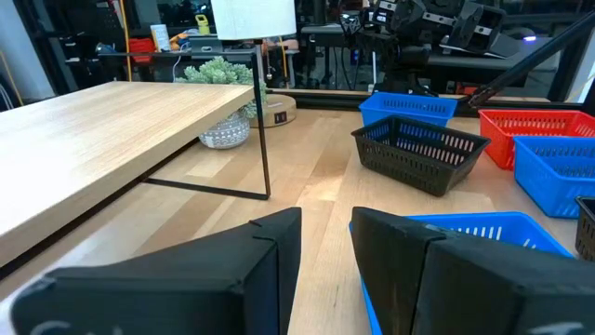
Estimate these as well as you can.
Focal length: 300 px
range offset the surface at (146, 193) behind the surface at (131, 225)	7.3 centimeters
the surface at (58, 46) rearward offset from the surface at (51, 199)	247.8 centimeters
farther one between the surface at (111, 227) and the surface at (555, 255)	The surface at (111, 227)
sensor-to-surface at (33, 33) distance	255.6 centimeters
